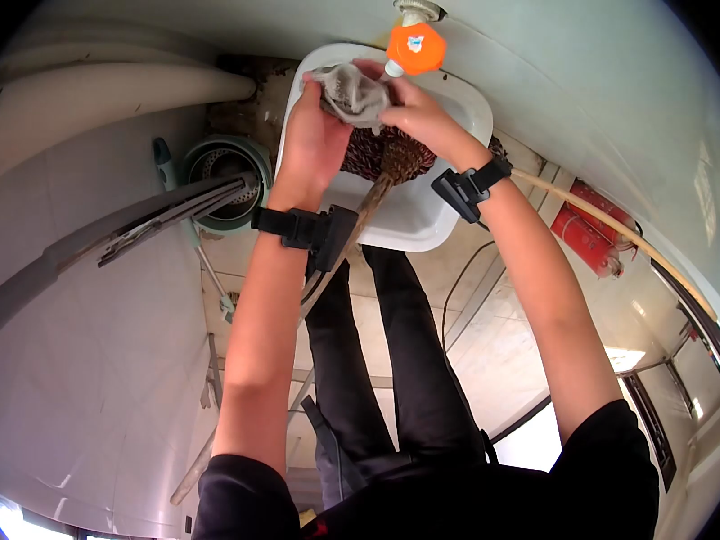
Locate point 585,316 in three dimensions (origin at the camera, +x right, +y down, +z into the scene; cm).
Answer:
(22.5, 4.0, 20.4)

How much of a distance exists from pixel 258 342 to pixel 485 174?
0.272 metres

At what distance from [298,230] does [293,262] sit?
31 mm

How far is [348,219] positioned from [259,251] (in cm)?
10.2

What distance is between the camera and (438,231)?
523 millimetres

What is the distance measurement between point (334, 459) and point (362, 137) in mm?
600

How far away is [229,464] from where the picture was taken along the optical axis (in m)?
0.159

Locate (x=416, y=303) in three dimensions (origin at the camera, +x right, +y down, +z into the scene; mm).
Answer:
(114, 67, 548)

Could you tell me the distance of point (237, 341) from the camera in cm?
23.8

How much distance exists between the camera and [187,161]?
0.523 metres

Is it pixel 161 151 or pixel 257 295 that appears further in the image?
pixel 161 151

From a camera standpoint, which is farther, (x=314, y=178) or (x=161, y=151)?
(x=161, y=151)

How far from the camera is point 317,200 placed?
263 millimetres

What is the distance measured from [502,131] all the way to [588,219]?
0.446 m

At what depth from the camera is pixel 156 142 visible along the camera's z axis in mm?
409

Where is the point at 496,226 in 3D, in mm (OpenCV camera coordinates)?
(144, -47, 266)

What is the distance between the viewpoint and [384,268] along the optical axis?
74.9 centimetres

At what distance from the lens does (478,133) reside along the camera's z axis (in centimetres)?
41.9

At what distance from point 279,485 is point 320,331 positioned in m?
0.449

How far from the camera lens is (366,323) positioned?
3.809ft
